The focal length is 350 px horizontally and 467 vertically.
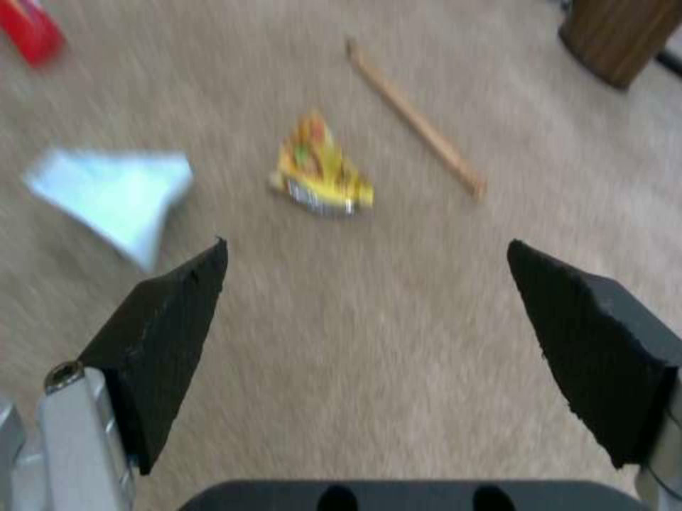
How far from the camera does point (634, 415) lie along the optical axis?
74mm

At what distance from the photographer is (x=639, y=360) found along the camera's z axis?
0.07 meters

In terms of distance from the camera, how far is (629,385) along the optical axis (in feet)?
0.25

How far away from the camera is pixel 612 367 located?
0.08 metres

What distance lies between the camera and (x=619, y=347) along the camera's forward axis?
0.08 metres
